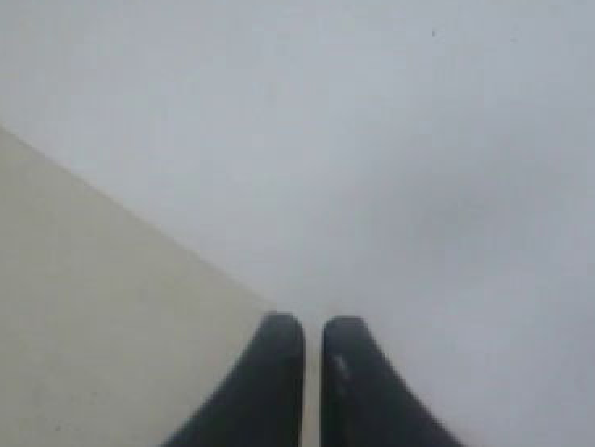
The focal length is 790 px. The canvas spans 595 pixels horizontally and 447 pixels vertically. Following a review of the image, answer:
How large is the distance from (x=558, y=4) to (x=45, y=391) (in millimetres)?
447

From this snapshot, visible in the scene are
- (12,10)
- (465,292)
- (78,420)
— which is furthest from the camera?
(465,292)

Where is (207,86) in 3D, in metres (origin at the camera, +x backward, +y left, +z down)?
(-0.617, 0.070, -0.107)

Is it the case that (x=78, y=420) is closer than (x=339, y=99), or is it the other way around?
(x=78, y=420)

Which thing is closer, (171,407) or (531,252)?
(171,407)

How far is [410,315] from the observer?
2.324ft

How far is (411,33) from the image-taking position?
60.1cm

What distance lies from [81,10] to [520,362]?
48.3 cm

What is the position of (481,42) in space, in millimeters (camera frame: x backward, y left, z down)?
(-604, -142, -140)

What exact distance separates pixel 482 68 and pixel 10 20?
35.8 centimetres

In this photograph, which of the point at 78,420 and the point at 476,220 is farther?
the point at 476,220

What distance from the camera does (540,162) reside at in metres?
0.646

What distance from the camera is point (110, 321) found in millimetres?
541

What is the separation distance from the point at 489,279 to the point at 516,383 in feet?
0.374

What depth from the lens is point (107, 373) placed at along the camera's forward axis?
0.496m

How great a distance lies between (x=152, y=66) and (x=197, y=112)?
0.160 feet

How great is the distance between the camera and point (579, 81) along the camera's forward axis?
0.618 metres

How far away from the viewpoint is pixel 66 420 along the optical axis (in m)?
0.442

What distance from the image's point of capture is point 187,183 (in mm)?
652

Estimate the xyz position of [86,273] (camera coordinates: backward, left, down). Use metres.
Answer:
(-0.568, 0.148, 0.035)

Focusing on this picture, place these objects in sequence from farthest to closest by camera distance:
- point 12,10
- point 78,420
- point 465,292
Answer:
point 465,292, point 12,10, point 78,420

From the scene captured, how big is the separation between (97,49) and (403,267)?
309 millimetres

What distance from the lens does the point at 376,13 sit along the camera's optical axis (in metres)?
0.594
